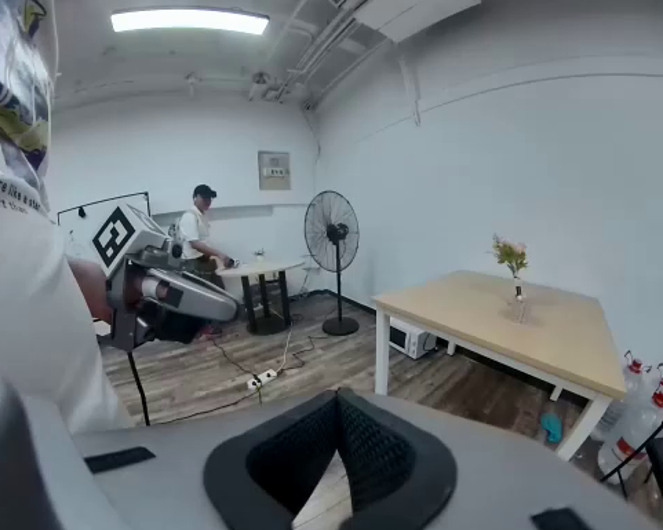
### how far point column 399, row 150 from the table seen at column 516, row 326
I'd say 6 feet.

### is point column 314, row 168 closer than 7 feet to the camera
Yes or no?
No

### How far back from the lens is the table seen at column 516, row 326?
About 2 feet from the camera.

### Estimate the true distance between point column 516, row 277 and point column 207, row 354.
Looks like 8 feet.

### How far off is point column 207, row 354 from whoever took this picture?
It's about 6 feet away.

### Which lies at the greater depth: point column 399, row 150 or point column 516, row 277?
The more distant is point column 399, row 150.

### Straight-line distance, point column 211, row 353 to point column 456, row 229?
Roughly 8 feet in a straight line.

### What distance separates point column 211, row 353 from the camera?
6 feet from the camera.

